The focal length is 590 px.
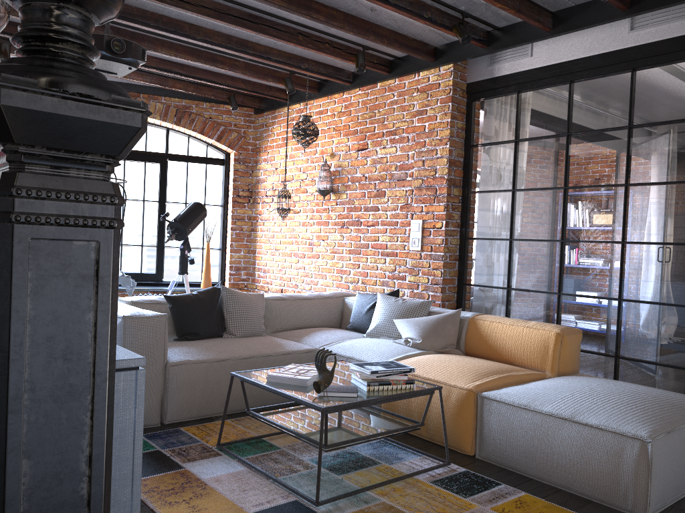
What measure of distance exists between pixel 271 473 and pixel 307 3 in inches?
117

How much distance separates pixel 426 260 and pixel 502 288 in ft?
2.20

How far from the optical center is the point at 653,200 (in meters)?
3.73

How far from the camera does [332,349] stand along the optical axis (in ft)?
13.4

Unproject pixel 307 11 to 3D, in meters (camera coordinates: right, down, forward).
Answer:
(-0.23, -1.66, 3.96)

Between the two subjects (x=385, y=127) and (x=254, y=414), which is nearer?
(x=254, y=414)

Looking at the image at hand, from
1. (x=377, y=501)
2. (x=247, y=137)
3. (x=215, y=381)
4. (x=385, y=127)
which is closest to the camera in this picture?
(x=377, y=501)

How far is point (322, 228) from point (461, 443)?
320cm

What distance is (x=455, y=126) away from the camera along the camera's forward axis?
478 cm

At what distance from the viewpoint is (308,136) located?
18.9ft

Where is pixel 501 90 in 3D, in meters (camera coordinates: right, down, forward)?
(1.23, -1.31, 4.59)

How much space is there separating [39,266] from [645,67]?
400 cm

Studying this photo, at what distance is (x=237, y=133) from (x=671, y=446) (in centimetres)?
552

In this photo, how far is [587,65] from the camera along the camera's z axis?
13.3 ft

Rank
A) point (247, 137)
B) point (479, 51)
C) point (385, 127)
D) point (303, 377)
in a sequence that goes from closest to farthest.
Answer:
point (303, 377), point (479, 51), point (385, 127), point (247, 137)

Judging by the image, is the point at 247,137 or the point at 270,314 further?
the point at 247,137

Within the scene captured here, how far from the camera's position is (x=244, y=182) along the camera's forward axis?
22.8ft

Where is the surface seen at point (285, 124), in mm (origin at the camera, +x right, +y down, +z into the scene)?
(-626, -1489, 6497)

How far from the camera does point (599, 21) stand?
3.75m

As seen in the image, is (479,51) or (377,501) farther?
(479,51)

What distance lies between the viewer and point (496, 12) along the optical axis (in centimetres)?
405

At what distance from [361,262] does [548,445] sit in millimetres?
2960

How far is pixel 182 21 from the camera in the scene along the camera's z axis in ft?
14.7
